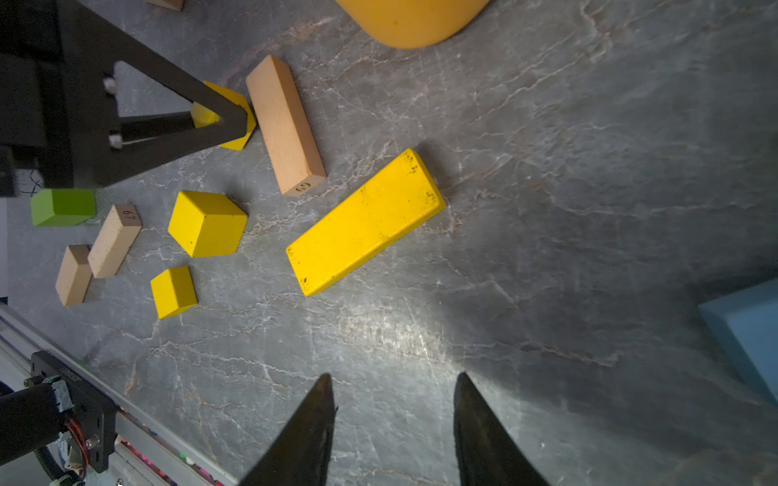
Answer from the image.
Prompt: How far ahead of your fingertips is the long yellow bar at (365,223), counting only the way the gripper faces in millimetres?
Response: Approx. 61 mm.

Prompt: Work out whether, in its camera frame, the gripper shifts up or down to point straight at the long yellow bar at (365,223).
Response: Needs to go up.

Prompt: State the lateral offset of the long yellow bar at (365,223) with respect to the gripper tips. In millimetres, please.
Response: Best guess: 14 mm left.

